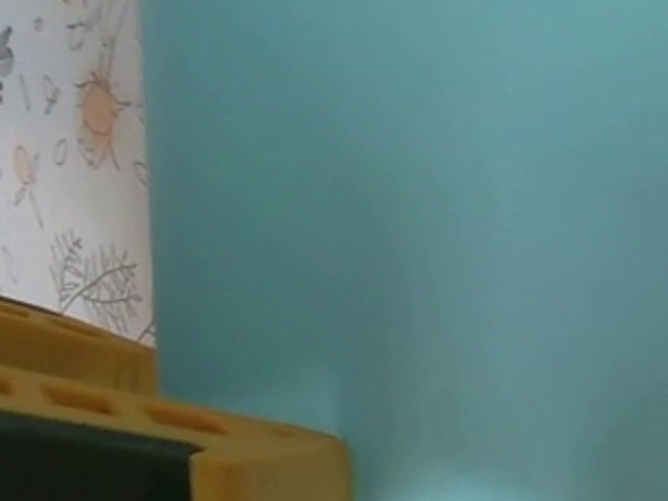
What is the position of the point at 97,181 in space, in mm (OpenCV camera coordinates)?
(-48, -14, 191)

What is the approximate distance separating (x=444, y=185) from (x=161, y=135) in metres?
0.073

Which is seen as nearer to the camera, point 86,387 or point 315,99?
point 86,387

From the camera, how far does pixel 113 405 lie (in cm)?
9.9

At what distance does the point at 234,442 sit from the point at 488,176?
0.042 metres

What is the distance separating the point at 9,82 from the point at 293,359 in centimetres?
12.3

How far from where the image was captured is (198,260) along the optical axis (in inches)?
6.30

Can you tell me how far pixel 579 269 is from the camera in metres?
0.091

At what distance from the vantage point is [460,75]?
0.102m

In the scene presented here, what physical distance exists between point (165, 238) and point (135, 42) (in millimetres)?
36

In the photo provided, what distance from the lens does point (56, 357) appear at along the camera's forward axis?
151mm

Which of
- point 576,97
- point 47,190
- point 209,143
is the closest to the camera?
point 576,97

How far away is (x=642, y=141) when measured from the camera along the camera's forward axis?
0.082 metres

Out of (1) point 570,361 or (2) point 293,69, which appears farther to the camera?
(2) point 293,69

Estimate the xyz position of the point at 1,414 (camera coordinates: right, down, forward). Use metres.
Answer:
(-0.028, 0.014, 0.079)

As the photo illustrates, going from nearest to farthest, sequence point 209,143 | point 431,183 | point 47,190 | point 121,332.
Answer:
point 431,183, point 209,143, point 121,332, point 47,190

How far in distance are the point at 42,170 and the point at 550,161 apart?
0.501ft

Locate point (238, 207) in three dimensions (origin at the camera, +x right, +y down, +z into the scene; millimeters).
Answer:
(-15, -7, 147)

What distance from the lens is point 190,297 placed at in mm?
165

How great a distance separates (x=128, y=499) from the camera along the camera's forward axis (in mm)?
83

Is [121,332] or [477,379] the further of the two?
[121,332]

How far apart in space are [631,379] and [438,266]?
31 millimetres

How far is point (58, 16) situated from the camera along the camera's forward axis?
194mm
